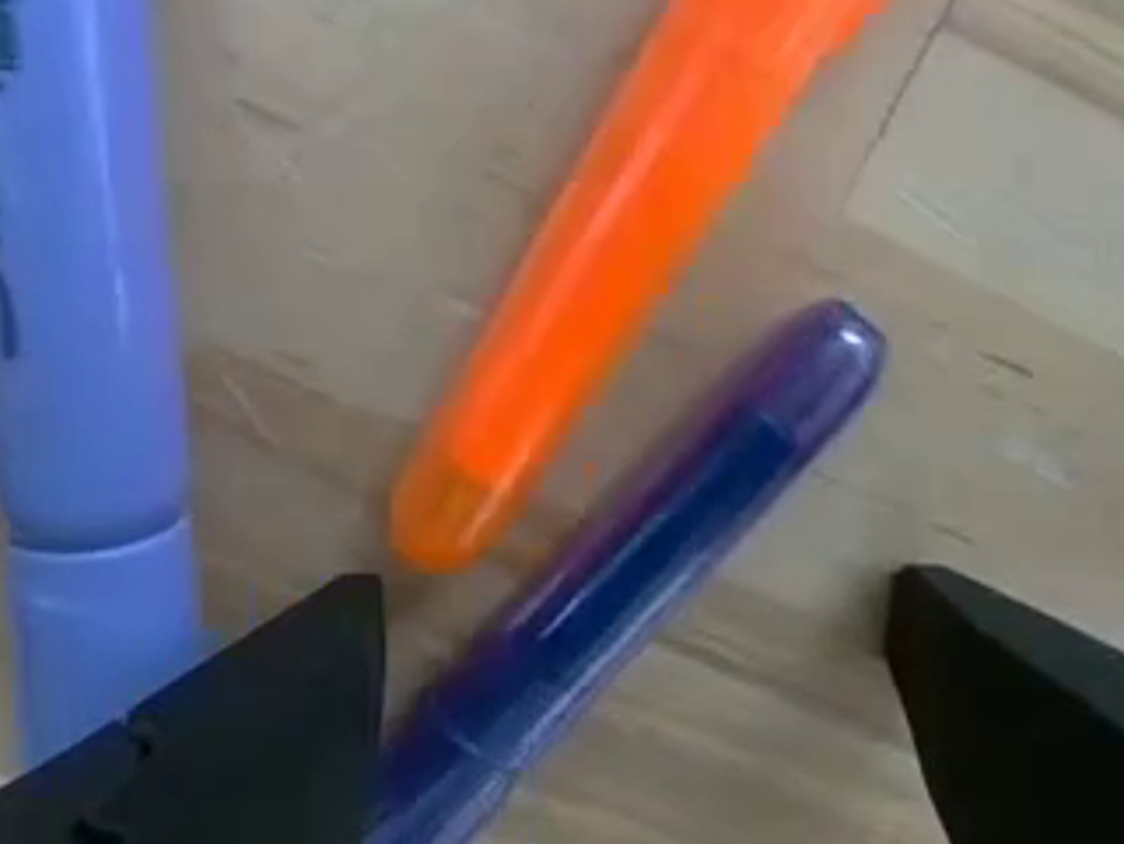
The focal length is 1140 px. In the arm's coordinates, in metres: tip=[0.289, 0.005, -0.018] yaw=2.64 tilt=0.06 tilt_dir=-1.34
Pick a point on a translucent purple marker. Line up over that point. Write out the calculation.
Translucent purple marker: pixel (618, 597)
Going straight down, the gripper lands at: (660, 616)
Error right in the image ~ -0.004 m
Error up in the image ~ 0.005 m
Image right, in the arm's axes = (cos(yaw), sin(yaw)) = (cos(2.64), sin(2.64)) = (-0.877, 0.481)
Image up, in the arm's axes = (-sin(yaw), cos(yaw)) = (-0.481, -0.877)
Move = error right * image right + error up * image up = -0.004 * (-0.877, 0.481) + 0.005 * (-0.481, -0.877) = (0.001, -0.006) m
Target = tip + move = (0.289, 0.005) + (0.001, -0.006) = (0.290, -0.001) m
Length of the move = sqrt(0.001**2 + (-0.006)**2) = 0.006 m
Lined up before the move (within 0.02 m)? 0.006 < 0.02, so yes
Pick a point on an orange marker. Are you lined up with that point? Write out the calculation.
Orange marker: pixel (723, 141)
Going straight down, the gripper lands at: (660, 616)
Error right in the image ~ 0.003 m
Error up in the image ~ 0.045 m
Image right, in the arm's axes = (cos(yaw), sin(yaw)) = (cos(2.64), sin(2.64)) = (-0.877, 0.481)
Image up, in the arm's axes = (-sin(yaw), cos(yaw)) = (-0.481, -0.877)
Move = error right * image right + error up * image up = 0.003 * (-0.877, 0.481) + 0.045 * (-0.481, -0.877) = (-0.024, -0.038) m
Target = tip + move = (0.289, 0.005) + (-0.024, -0.038) = (0.265, -0.033) m
Length of the move = sqrt((-0.024)**2 + (-0.038)**2) = 0.045 m
Lined up (within 0.02 m)? 0.045 >= 0.02, so no
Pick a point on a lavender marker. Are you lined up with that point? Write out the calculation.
Lavender marker: pixel (22, 211)
Going straight down, the gripper lands at: (660, 616)
Error right in the image ~ -0.049 m
Error up in the image ~ 0.041 m
Image right, in the arm's axes = (cos(yaw), sin(yaw)) = (cos(2.64), sin(2.64)) = (-0.877, 0.481)
Image up, in the arm's axes = (-sin(yaw), cos(yaw)) = (-0.481, -0.877)
Move = error right * image right + error up * image up = -0.049 * (-0.877, 0.481) + 0.041 * (-0.481, -0.877) = (0.023, -0.060) m
Target = tip + move = (0.289, 0.005) + (0.023, -0.060) = (0.312, -0.055) m
Length of the move = sqrt(0.023**2 + (-0.060)**2) = 0.064 m
Lined up (within 0.02 m)? 0.064 >= 0.02, so no
